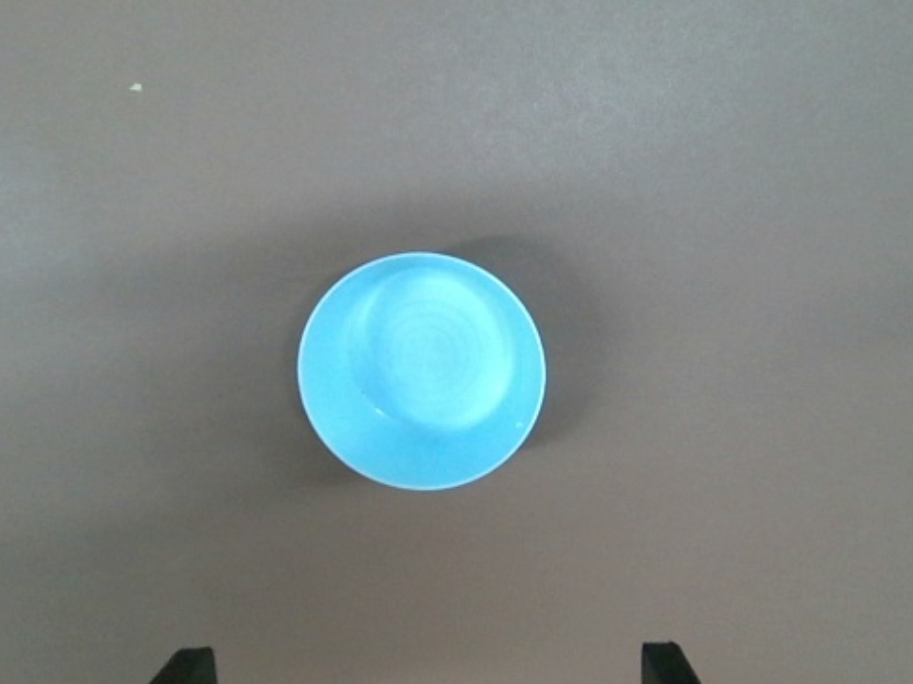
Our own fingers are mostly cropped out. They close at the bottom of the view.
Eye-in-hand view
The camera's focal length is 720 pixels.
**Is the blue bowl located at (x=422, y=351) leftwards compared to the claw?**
yes

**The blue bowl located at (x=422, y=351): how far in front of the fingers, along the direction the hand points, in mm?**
about 236 millimetres

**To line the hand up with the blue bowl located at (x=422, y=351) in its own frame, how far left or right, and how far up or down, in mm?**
left by 17 millimetres / up by 57 millimetres

